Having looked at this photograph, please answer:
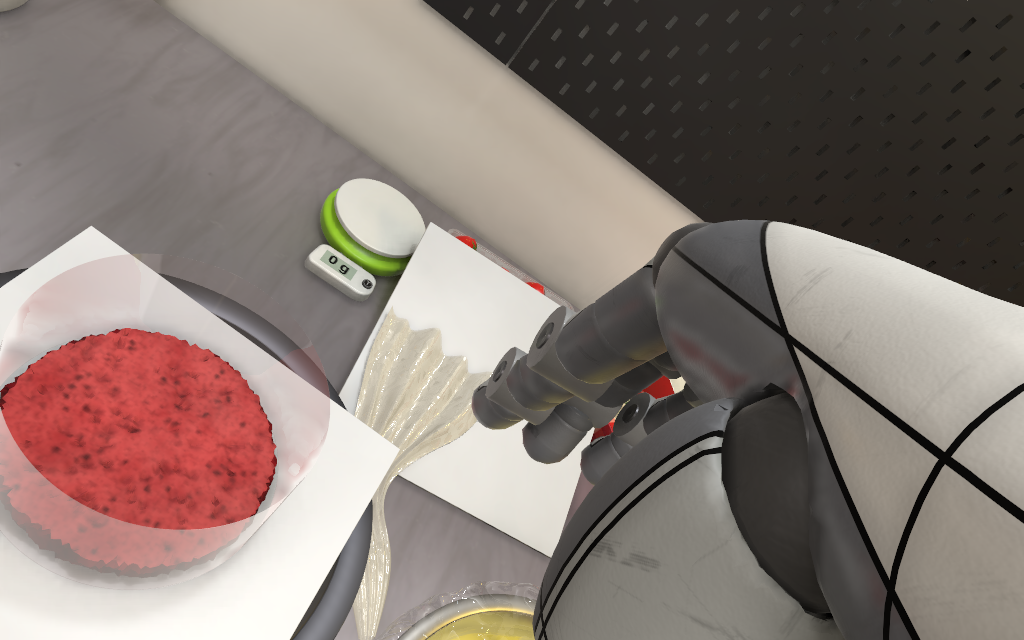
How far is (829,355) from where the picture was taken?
8.2 cm

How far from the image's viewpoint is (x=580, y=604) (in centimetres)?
9.2

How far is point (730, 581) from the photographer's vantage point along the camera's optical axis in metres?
0.081

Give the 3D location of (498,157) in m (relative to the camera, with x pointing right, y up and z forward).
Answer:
(-0.015, 0.186, 0.904)

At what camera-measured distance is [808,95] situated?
2.508 ft

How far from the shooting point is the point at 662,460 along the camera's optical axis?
0.089 m

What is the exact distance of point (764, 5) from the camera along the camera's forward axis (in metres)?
0.724

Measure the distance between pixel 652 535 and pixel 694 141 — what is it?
0.784 meters

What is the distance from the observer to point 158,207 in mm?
720

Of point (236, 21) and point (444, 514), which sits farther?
point (236, 21)

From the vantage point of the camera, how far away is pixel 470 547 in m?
0.702

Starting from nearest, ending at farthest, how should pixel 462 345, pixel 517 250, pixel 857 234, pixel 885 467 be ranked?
1. pixel 885 467
2. pixel 462 345
3. pixel 857 234
4. pixel 517 250

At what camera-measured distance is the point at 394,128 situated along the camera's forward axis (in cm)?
91.4

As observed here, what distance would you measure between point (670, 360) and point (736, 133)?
679mm

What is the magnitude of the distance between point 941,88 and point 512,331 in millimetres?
464

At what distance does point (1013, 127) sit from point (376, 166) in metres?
0.657

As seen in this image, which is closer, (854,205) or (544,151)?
(854,205)

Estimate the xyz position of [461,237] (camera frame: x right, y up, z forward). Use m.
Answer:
(-0.054, 0.089, 0.852)

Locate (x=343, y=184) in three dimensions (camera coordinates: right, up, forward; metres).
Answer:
(-0.176, 0.142, 0.825)

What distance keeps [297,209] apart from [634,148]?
360mm

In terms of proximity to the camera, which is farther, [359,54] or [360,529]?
[359,54]

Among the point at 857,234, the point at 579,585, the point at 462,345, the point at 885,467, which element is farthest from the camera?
the point at 857,234

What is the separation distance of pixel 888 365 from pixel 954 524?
0.061ft
